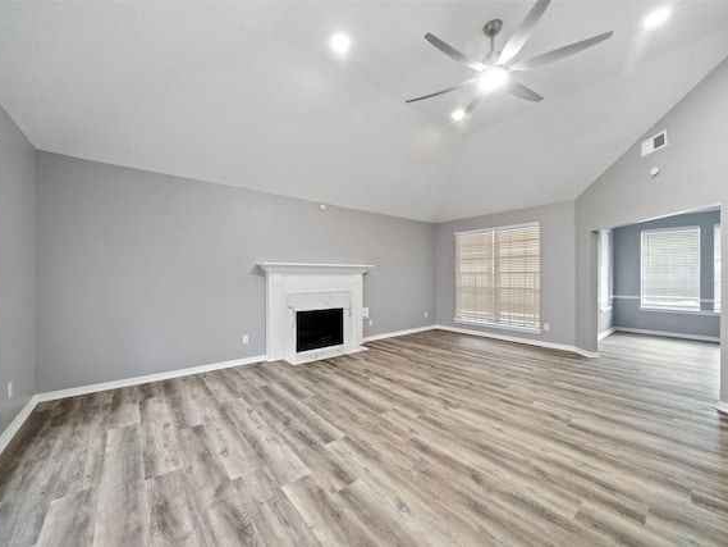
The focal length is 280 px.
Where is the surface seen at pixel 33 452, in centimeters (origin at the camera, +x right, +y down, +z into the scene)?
(-251, 136, 196)

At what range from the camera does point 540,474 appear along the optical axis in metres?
1.92

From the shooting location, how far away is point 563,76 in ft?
10.6

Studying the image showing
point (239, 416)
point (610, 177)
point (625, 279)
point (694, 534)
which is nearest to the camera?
point (694, 534)

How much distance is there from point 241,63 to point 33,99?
1743 mm

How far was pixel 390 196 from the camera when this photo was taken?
5544mm

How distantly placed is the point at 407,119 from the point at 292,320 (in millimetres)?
3440

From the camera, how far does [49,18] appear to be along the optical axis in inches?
66.1

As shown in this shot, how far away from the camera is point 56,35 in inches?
70.2

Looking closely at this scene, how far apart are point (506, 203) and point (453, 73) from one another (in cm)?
322

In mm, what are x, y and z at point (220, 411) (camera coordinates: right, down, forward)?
(-1429, 1366, 2661)

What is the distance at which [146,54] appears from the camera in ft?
7.22

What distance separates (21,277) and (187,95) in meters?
2.36

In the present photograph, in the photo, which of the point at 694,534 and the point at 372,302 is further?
the point at 372,302

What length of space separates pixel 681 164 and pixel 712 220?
4.13 metres

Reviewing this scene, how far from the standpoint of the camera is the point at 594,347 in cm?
473

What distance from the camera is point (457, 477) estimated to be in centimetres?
188

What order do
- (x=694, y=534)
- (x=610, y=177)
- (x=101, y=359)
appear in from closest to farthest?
(x=694, y=534) < (x=101, y=359) < (x=610, y=177)

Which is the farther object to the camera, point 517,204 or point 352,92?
point 517,204

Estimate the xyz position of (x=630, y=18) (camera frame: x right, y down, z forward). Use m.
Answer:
(2.32, -2.23, 2.58)

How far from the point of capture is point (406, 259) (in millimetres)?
6508

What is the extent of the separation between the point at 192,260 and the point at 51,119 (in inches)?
73.6

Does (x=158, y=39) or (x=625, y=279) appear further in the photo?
(x=625, y=279)
